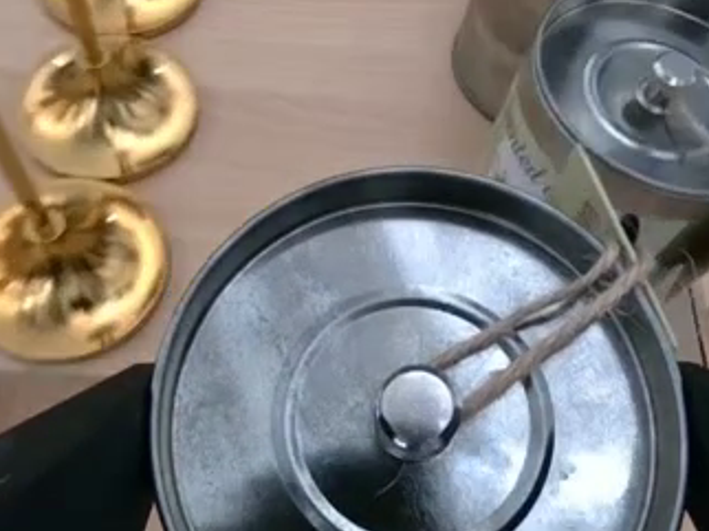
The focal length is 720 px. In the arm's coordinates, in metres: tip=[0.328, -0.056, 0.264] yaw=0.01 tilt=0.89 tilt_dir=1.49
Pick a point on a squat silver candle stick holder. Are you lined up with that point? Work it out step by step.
Squat silver candle stick holder: pixel (412, 415)
Going straight down, the gripper lands at: (419, 402)
Offset right in the picture ~ -0.003 m
Offset up in the picture ~ -0.007 m
Picture right, in the arm's axes = (cos(yaw), sin(yaw)) = (cos(0.01), sin(0.01)) = (1.000, 0.010)
Picture up, in the arm's axes = (-sin(yaw), cos(yaw)) = (-0.010, 1.000)
Move = offset right * picture right + offset up * picture up = -0.003 * (1.000, 0.010) + (-0.007) * (-0.010, 1.000) = (-0.003, -0.007) m
Target = tip + move = (0.328, -0.056) + (-0.003, -0.007) = (0.325, -0.063) m
Length of the move = sqrt((-0.003)**2 + (-0.007)**2) = 0.008 m
Lined up (within 0.02 m)? 0.008 < 0.02, so yes
